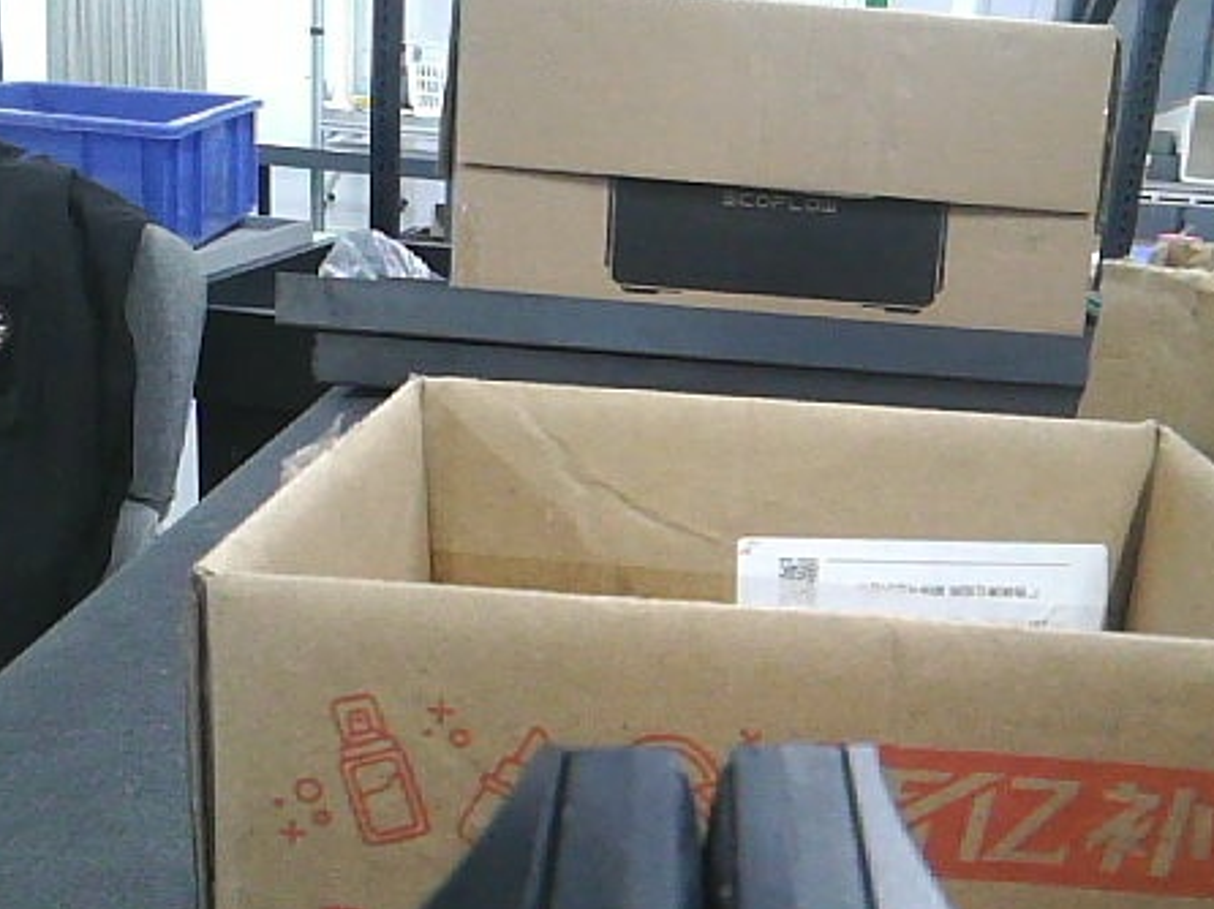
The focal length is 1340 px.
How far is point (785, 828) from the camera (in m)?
0.088
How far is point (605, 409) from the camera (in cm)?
35.5
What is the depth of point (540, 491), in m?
0.359
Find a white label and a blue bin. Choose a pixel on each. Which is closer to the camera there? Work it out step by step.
White label: at (1041, 586), depth ≈ 35.8 cm
Blue bin: at (175, 151), depth ≈ 152.9 cm
Compare the depths: 35.8 < 152.9
Closer to the camera: white label
